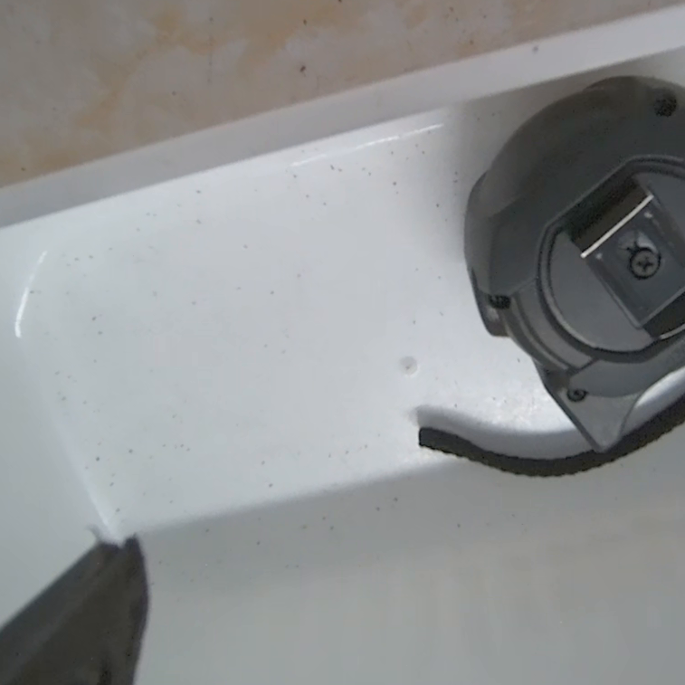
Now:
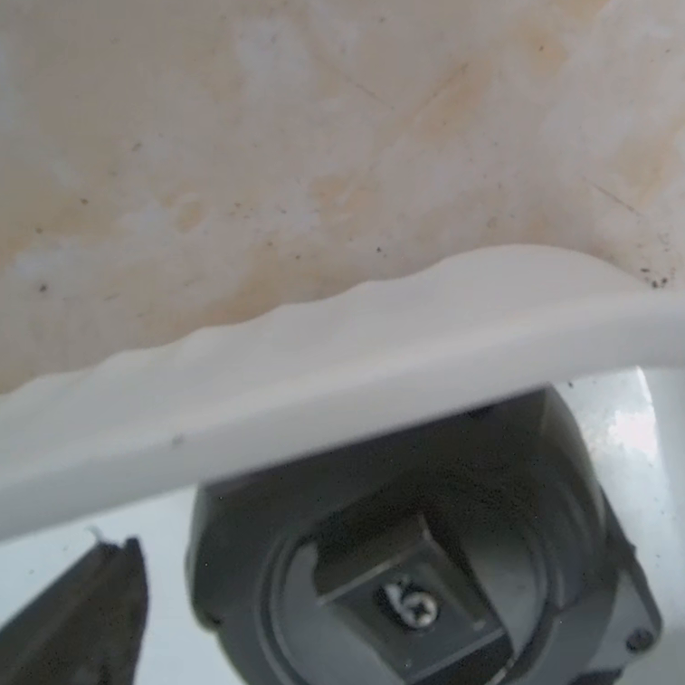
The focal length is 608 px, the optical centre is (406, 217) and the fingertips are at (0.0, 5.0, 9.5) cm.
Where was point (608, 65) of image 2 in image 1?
out of view
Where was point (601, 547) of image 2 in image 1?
out of view
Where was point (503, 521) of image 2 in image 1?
out of view
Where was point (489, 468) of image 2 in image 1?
[681, 151]
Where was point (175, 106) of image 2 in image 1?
out of view
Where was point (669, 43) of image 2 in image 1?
out of view
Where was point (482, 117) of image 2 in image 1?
out of view
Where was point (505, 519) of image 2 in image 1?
out of view
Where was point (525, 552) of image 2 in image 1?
out of view
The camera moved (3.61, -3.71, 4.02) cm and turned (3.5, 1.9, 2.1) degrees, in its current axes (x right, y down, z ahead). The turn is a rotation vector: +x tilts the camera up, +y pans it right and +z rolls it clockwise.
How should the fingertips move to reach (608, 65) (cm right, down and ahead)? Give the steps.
In image 1: out of view, so can't triangulate
Depth by eye ≈ 11.2 cm
Right of the camera ≈ 3.7 cm
Down from the camera ≈ -2.6 cm
From the fingertips = (right, down, depth) - fingertips = (3.7, -2.6, 11.2) - (0.0, 5.0, 9.5) = (3.7, -7.6, 1.7) cm
Is that point where the fingertips would close? no
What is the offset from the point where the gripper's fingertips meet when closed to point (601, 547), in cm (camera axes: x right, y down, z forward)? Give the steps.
In image 1: out of view, so can't triangulate
Depth by eye ≈ 8.7 cm
Right of the camera ≈ 2.8 cm
Down from the camera ≈ 4.4 cm
From the fingertips = (right, down, depth) - fingertips = (2.8, 4.4, 8.7) - (0.0, 5.0, 9.5) = (2.8, -0.6, -0.8) cm
Is that point where the fingertips would close? maybe
